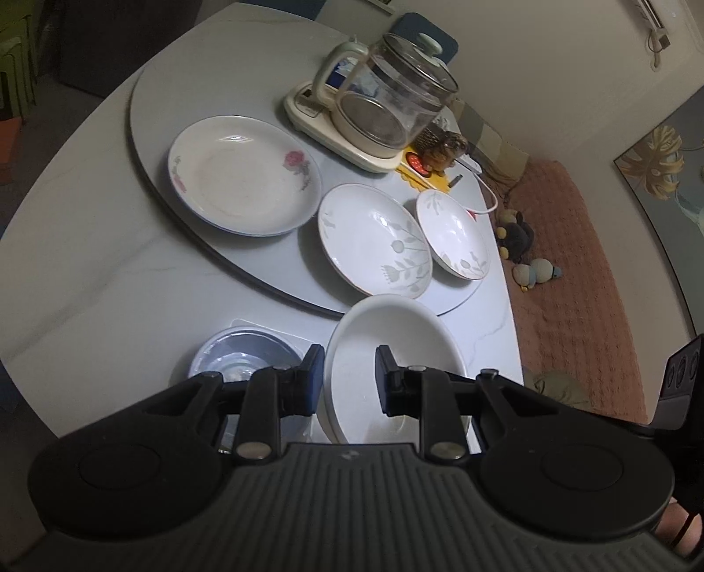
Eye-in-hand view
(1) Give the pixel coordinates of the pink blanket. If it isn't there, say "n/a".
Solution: <572, 246>
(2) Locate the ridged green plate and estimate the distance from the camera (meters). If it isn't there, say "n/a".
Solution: n/a
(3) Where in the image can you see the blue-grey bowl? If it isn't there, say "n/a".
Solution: <247, 357>
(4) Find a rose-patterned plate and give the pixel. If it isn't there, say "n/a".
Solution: <242, 175>
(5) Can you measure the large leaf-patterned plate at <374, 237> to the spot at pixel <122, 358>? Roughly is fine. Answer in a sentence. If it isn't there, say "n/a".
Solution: distance from the large leaf-patterned plate at <374, 237> to the spot at pixel <122, 358> is roughly 0.36m
